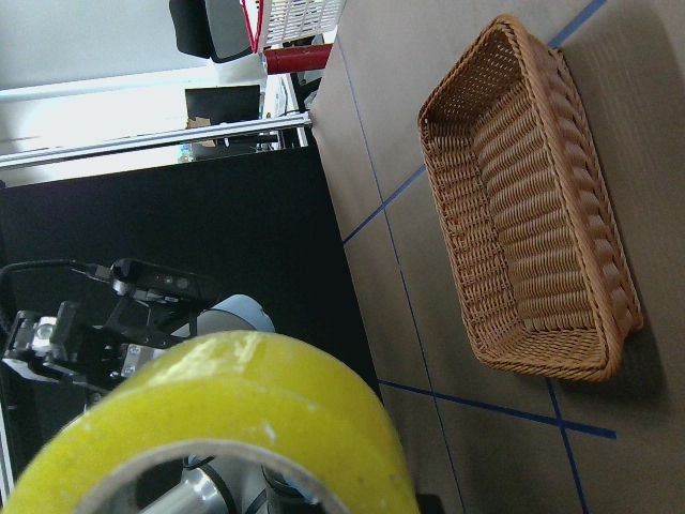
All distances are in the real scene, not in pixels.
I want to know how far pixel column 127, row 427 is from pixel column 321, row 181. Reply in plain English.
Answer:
The distance from pixel column 127, row 427 to pixel column 321, row 181 is 1.402 m.
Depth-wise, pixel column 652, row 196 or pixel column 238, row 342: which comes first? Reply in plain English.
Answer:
Between pixel column 238, row 342 and pixel column 652, row 196, the nearer to the camera turns out to be pixel column 238, row 342.
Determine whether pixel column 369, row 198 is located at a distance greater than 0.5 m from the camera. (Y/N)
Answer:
Y.
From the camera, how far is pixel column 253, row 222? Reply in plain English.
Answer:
The camera depth at pixel column 253, row 222 is 1.424 m.
